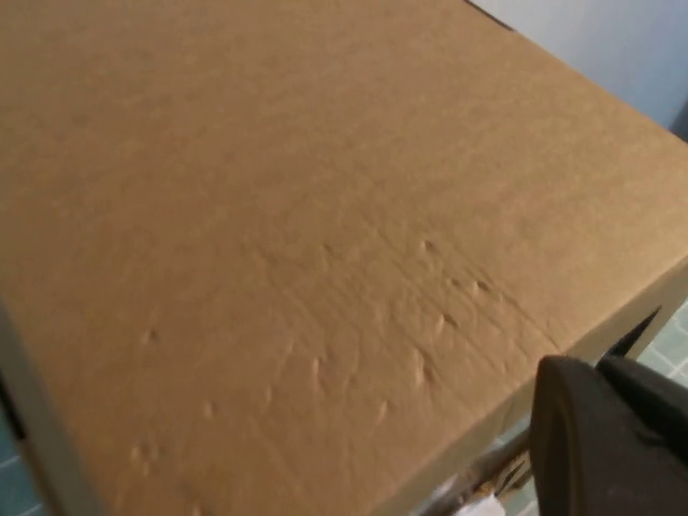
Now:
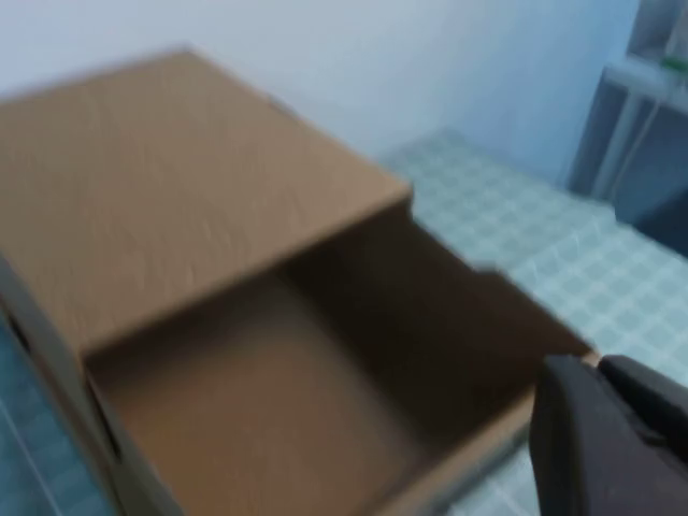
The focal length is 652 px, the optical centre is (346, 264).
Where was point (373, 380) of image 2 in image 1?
hidden
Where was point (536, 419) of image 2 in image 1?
on the gripper
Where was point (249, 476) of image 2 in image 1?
out of view
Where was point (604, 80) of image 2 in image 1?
out of view
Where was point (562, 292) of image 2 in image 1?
out of view
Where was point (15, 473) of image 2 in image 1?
out of view
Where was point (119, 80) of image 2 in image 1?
out of view
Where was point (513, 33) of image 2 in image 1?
out of view
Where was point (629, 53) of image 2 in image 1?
out of view
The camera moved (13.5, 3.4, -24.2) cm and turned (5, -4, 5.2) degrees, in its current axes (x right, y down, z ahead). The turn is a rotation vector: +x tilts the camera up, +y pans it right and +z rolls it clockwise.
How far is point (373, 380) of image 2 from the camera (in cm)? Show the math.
In image 1: hidden, so can't triangulate
Depth ≈ 63.9 cm
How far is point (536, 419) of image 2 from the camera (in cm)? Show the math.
In image 1: it moves with the camera, so can't triangulate
Depth ≈ 11.7 cm
